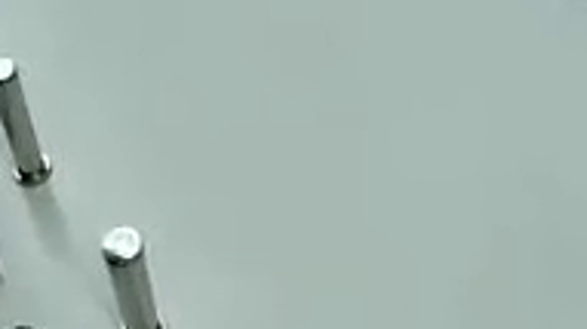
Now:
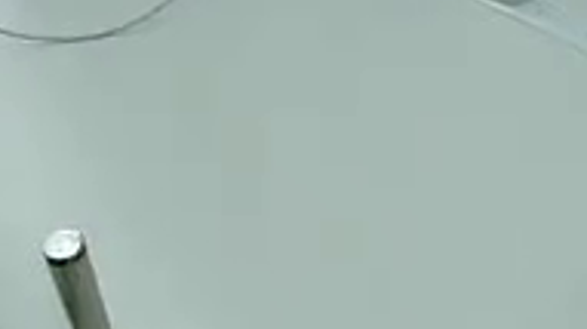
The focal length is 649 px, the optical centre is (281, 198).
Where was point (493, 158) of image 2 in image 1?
[374, 23]
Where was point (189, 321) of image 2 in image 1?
[97, 136]
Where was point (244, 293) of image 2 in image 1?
[143, 117]
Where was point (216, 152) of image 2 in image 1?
[139, 2]
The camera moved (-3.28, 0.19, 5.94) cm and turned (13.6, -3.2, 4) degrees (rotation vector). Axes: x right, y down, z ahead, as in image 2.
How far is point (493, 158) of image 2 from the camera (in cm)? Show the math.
In image 1: (374, 23)
Lens distortion: too large to triangulate
Depth ≈ 28.9 cm
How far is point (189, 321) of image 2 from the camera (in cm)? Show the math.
In image 1: (97, 136)
Lens distortion: too large to triangulate
Depth ≈ 21.8 cm
